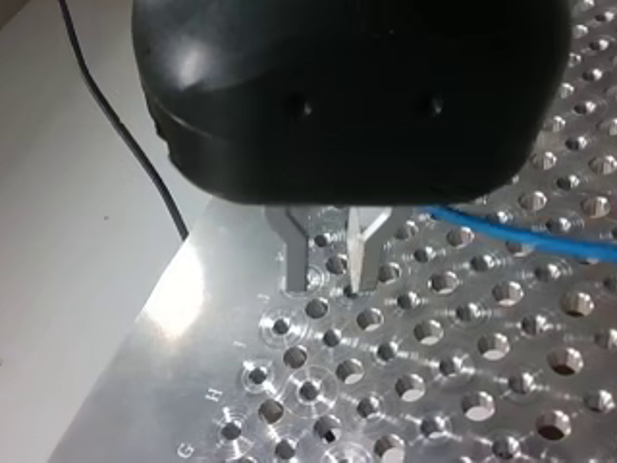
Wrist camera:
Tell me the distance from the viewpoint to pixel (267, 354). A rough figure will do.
About 20cm
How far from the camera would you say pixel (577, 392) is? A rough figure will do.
About 17cm
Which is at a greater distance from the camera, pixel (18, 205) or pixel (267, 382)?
Pixel (18, 205)
